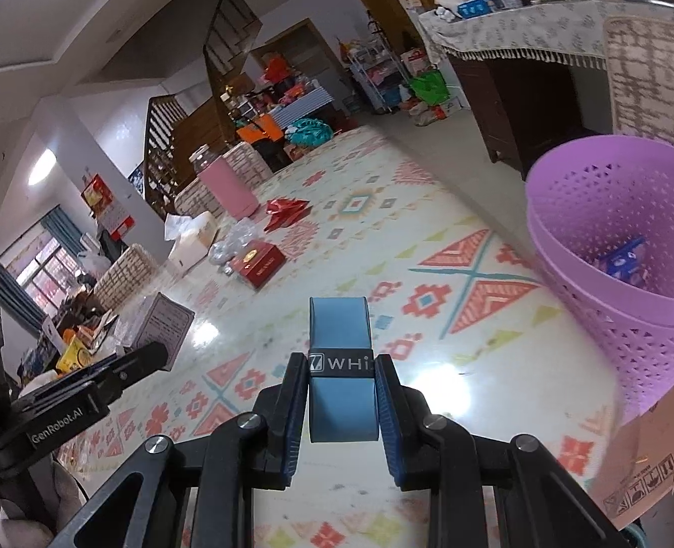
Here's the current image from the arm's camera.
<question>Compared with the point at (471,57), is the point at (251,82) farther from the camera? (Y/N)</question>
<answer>Y</answer>
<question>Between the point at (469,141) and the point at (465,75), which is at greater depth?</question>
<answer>point at (469,141)</answer>
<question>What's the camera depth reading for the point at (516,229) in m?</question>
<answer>1.20</answer>
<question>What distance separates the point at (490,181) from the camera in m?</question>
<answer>1.53</answer>
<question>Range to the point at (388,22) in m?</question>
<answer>2.76</answer>
